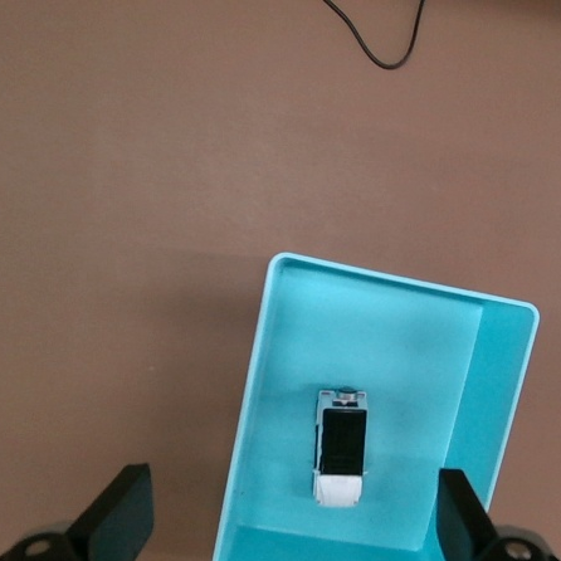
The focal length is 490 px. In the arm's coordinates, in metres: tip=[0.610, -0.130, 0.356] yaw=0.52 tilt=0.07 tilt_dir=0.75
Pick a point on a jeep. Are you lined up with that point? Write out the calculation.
Jeep: at (341, 447)
Going straight down, the gripper lands at: (294, 327)
Error right in the image ≈ 0.043 m
Error up in the image ≈ -0.112 m
Image right, in the arm's axes = (cos(yaw), sin(yaw)) = (cos(0.52), sin(0.52)) = (0.868, 0.497)
Image up, in the arm's axes = (-sin(yaw), cos(yaw)) = (-0.497, 0.868)
Move = error right * image right + error up * image up = 0.043 * (0.868, 0.497) + (-0.112) * (-0.497, 0.868) = (0.093, -0.076) m
Target = tip + move = (0.610, -0.130) + (0.093, -0.076) = (0.703, -0.206) m
Distance to move = sqrt(0.093^2 + (-0.076)^2) = 0.120 m
Lined up (within 0.02 m)? 0.120 >= 0.02, so no
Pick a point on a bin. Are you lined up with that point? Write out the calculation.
Bin: at (409, 366)
Going straight down, the gripper lands at: (294, 327)
Error right in the image ≈ 0.123 m
Error up in the image ≈ -0.046 m
Image right, in the arm's axes = (cos(yaw), sin(yaw)) = (cos(0.52), sin(0.52)) = (0.868, 0.497)
Image up, in the arm's axes = (-sin(yaw), cos(yaw)) = (-0.497, 0.868)
Move = error right * image right + error up * image up = 0.123 * (0.868, 0.497) + (-0.046) * (-0.497, 0.868) = (0.130, 0.021) m
Target = tip + move = (0.610, -0.130) + (0.130, 0.021) = (0.740, -0.109) m
Distance to move = sqrt(0.130^2 + 0.021^2) = 0.132 m
Lined up (within 0.02 m)? 0.132 >= 0.02, so no
